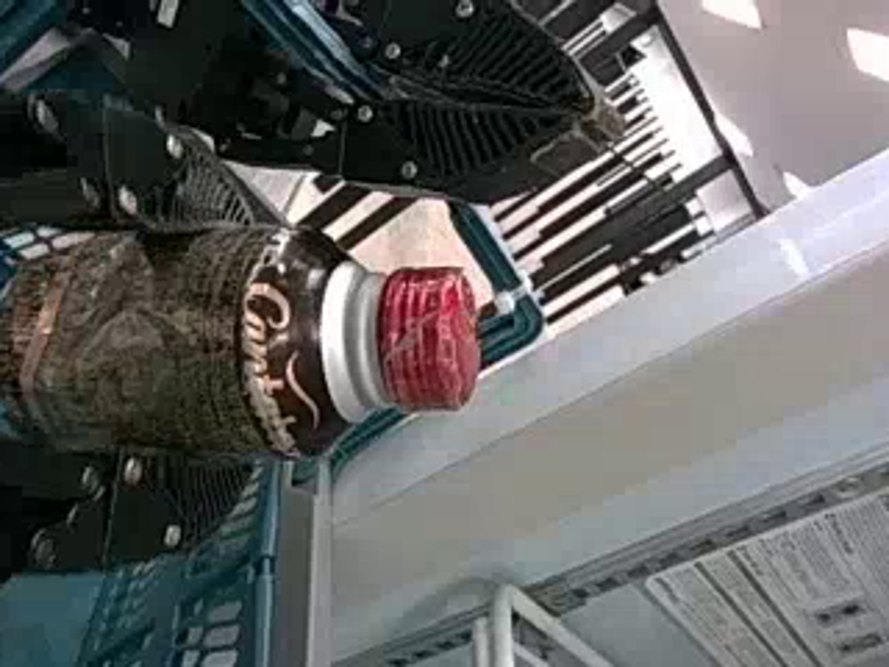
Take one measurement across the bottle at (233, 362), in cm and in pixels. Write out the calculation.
Real size ≈ 4.9 cm
Endpoints: (230, 452), (239, 230)
Apparent size = √((239 - 230)² + (452 - 230)²) = 222 px
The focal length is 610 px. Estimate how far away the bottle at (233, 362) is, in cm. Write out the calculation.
Distance = focal length × real size / apparent size = 610 × 4.9 / 222 = 13.5 cm
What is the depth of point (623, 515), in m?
0.230
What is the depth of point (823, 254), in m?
0.179
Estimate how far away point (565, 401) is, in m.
0.207
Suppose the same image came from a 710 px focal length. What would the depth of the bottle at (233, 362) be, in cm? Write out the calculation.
Distance = focal length × real size / apparent size = 710 × 4.9 / 222 = 15.7 cm
